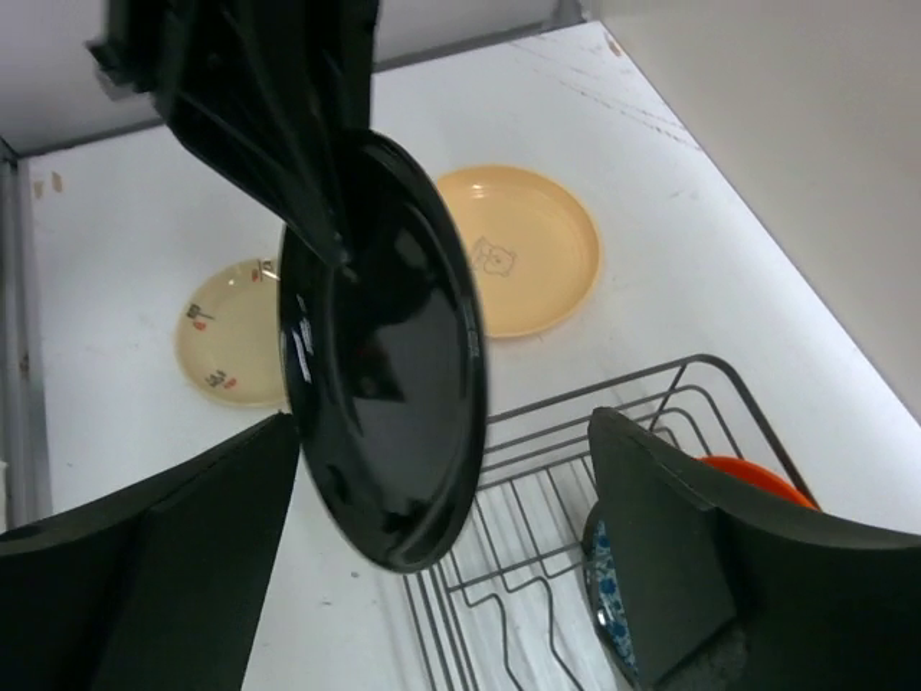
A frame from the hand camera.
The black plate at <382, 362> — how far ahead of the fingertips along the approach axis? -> 56 millimeters
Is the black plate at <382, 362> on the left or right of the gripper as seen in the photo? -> left
